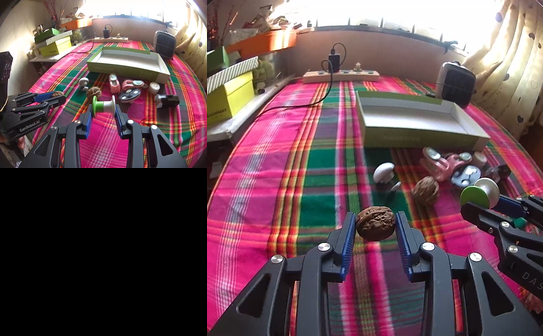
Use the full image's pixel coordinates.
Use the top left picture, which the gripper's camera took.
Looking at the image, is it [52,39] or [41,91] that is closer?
[41,91]

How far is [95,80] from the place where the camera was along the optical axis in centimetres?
21.5

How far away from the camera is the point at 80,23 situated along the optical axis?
1.489ft

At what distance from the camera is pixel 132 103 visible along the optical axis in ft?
0.505

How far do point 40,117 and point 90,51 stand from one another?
37.4cm

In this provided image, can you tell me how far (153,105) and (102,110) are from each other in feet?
0.385

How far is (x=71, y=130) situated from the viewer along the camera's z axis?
0.200 feet

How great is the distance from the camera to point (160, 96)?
132mm

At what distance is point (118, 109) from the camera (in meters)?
0.101

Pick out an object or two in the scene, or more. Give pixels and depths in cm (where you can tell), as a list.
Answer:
- power strip (109, 39): 47.0 cm
- white spool (83, 82): 18.8 cm
- open green box (129, 64)
- small white cap (153, 88): 15.2 cm
- small heater (164, 44): 24.4 cm
- dark oval disc (130, 95): 14.5 cm

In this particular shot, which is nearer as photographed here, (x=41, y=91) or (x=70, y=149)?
(x=70, y=149)

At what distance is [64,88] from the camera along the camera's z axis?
0.205 m

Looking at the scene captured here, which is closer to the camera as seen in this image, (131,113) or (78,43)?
(131,113)

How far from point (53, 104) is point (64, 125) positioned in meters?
0.052

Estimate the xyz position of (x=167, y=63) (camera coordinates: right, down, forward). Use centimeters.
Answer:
(28.6, -10.1, 25.5)

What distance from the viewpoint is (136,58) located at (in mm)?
278

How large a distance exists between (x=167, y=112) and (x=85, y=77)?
234 mm

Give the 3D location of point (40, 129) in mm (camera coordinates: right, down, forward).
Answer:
(-142, 97, 120)
